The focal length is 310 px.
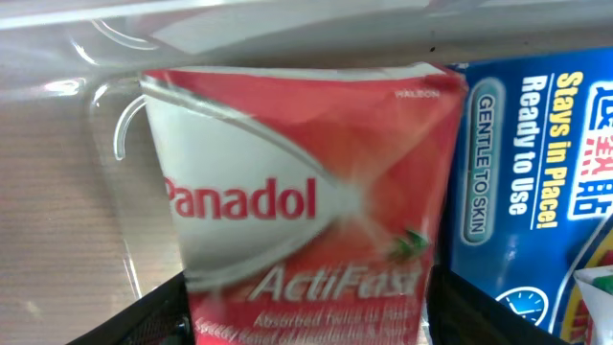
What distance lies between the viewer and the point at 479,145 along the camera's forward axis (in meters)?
0.078

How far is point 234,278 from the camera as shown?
7.5 centimetres

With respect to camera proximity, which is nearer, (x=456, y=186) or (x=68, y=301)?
(x=456, y=186)

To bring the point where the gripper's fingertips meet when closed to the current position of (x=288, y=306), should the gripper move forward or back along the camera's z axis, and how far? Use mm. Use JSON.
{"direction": "back", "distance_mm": 18}

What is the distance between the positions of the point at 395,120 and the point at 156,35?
8.5 centimetres

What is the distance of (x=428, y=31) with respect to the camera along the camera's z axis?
102 millimetres

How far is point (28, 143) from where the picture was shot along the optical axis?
0.114 metres

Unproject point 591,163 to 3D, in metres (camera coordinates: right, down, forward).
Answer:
(0.073, -0.003, 0.080)

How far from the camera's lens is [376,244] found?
0.075m

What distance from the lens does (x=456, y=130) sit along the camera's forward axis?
0.072 m

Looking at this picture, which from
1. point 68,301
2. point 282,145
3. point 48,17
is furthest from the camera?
point 68,301

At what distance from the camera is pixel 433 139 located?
0.231 ft

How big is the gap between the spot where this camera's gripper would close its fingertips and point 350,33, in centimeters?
8.2

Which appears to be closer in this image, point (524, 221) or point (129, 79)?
point (524, 221)

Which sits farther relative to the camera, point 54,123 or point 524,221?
point 54,123

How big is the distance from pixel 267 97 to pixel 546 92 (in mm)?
67

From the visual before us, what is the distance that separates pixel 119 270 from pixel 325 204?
0.346 ft

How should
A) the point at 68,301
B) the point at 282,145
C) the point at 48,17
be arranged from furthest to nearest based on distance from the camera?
the point at 68,301 > the point at 48,17 > the point at 282,145

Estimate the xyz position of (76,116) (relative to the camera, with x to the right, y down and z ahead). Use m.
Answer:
(-0.084, -0.021, 0.111)

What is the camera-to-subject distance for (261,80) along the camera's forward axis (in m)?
0.067

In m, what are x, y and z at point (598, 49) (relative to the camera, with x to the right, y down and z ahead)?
(0.068, -0.029, 0.073)

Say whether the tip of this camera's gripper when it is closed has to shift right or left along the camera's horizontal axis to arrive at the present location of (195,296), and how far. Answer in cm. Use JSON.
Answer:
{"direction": "left", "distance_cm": 2.7}

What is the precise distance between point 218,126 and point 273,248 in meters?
0.031

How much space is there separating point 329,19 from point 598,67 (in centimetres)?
7.3

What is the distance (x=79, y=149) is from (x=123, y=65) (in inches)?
1.45

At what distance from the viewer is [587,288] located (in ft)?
0.278

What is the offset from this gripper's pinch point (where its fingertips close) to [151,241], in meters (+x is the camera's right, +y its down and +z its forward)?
(-0.062, -0.007, 0.029)
